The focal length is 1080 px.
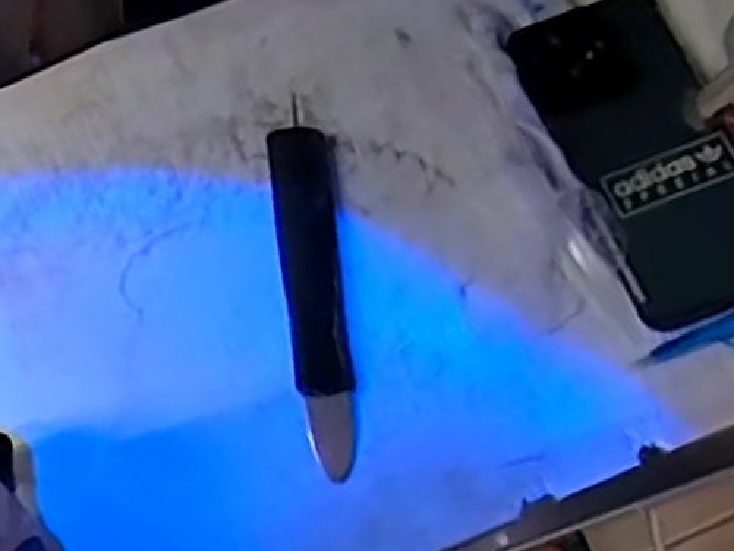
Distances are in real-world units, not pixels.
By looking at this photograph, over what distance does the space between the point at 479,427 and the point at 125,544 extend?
0.538 ft

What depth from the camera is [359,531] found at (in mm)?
470

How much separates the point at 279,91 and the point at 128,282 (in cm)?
12.6

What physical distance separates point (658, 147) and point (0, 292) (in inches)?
12.45

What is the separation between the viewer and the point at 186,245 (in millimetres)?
515

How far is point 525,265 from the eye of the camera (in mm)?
514

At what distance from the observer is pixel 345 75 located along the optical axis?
0.555m

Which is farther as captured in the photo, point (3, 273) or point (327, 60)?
point (327, 60)

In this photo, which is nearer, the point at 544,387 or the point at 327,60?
the point at 544,387

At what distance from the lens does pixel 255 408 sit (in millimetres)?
483

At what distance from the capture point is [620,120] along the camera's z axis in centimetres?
52.6

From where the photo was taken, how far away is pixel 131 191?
522 millimetres

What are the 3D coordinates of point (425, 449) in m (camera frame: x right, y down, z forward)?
(0.024, 0.076, 0.490)

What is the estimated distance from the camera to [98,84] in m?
0.542

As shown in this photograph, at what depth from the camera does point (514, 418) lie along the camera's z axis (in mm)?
499

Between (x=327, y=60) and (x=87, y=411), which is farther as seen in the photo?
(x=327, y=60)

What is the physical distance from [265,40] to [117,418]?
211 mm

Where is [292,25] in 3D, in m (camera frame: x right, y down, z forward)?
(-0.040, -0.132, 0.563)

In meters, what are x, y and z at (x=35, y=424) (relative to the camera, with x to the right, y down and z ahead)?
(-0.150, 0.067, 0.478)

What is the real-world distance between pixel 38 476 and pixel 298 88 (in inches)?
9.04

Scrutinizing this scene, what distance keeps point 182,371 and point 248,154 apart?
0.115 meters
